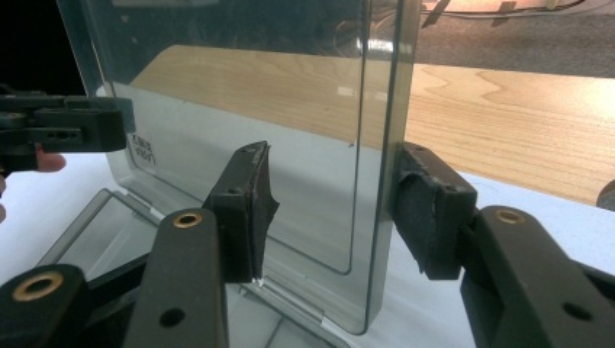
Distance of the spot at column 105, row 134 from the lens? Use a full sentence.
Measured from the camera, the spot at column 105, row 134 is 7.0 inches away.

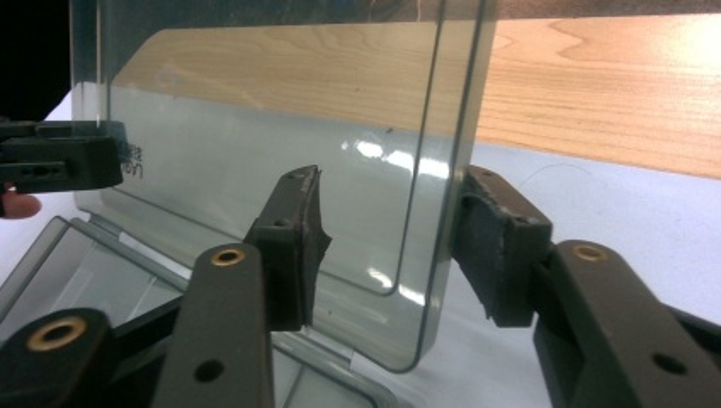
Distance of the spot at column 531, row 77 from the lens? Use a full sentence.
Measured from the camera, the spot at column 531, row 77 is 7.5 inches away.

